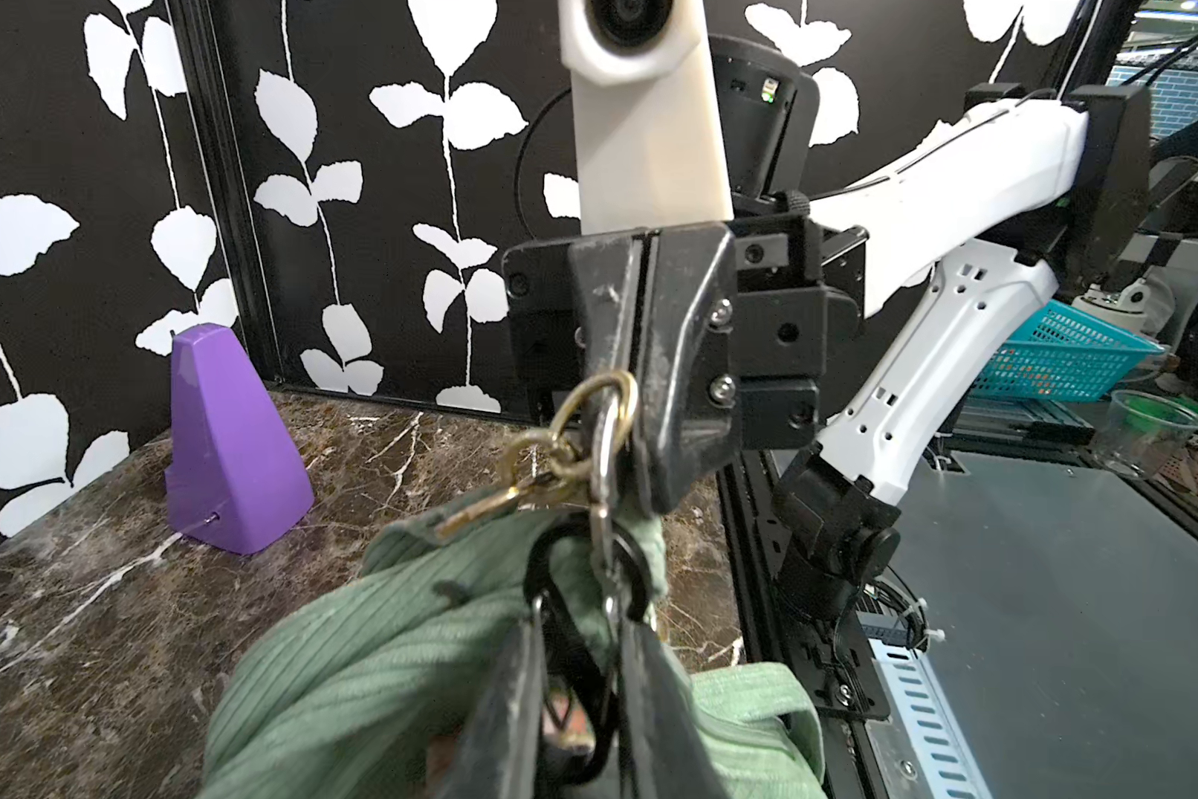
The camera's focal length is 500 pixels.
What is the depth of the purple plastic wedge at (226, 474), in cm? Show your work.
Physical size: about 18.4 cm
Opposite edges: (171, 363), (264, 548)
Size in the image = sqrt((264 - 171)^2 + (548 - 363)^2) = 207 px
Depth = focal length * physical size / size in the image = 500 * 18.4 / 207 = 44.4 cm
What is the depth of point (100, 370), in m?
0.57
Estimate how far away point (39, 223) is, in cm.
49.7
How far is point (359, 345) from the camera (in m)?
0.80
